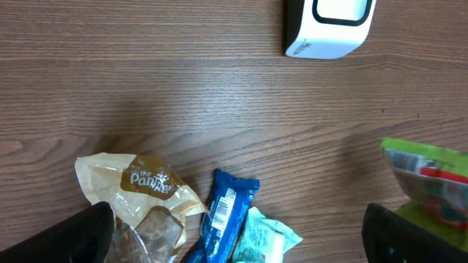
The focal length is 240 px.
Q: Quick one: gripper-relative move to the green packet seen at (268, 238), all three components?
1) left 41mm / down 169mm / forward 129mm
2) right 41mm / down 169mm / forward 129mm
3) right 41mm / up 169mm / forward 129mm
4) left 41mm / up 169mm / forward 129mm
A: 2) right 41mm / down 169mm / forward 129mm
